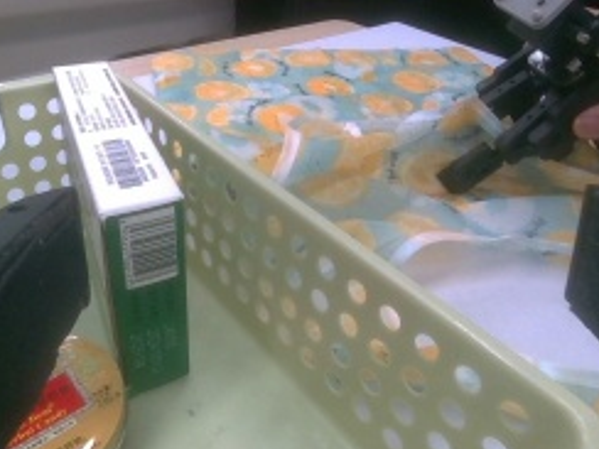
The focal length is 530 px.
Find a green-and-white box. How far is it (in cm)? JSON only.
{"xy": [131, 197], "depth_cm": 17.8}
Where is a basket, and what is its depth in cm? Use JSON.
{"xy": [349, 376], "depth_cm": 19.8}
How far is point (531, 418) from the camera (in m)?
0.141
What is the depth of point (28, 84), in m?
0.282
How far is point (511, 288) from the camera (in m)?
0.296
